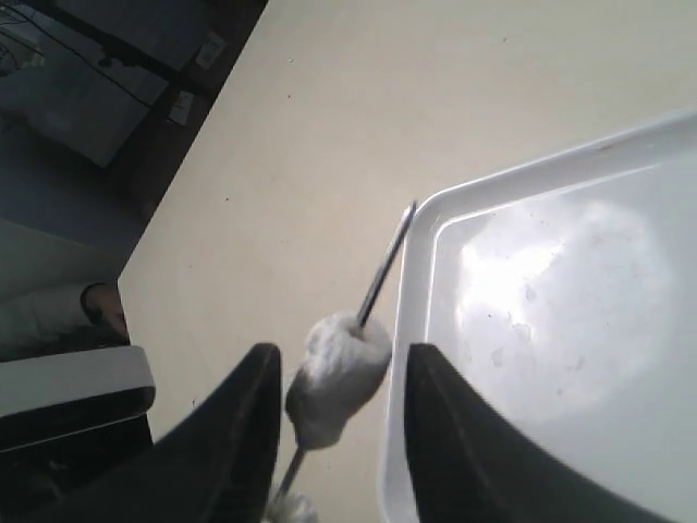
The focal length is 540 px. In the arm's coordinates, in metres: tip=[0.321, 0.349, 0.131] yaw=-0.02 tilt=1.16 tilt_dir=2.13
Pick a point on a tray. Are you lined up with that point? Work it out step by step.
Tray: at (550, 275)
Going straight down, the gripper lands at: (344, 381)
Gap right in the picture ≈ -0.024 m (measured parallel to the ground, though from here the point appears right of the landing spot)
Gap up in the picture ≈ 0.083 m
Picture right, in the arm's axes = (cos(yaw), sin(yaw)) = (cos(-0.02), sin(-0.02)) = (1.000, -0.020)
Picture up, in the arm's axes = (-sin(yaw), cos(yaw)) = (0.020, 1.000)
Move = gap right * picture right + gap up * picture up = -0.024 * (1.000, -0.020) + 0.083 * (0.020, 1.000) = (-0.022, 0.083) m
Target = tip + move = (0.321, 0.349) + (-0.022, 0.083) = (0.299, 0.432) m
Distance to move = sqrt((-0.022)^2 + 0.083^2) = 0.086 m
Lined up (within 0.02 m)? 0.086 >= 0.02, so no
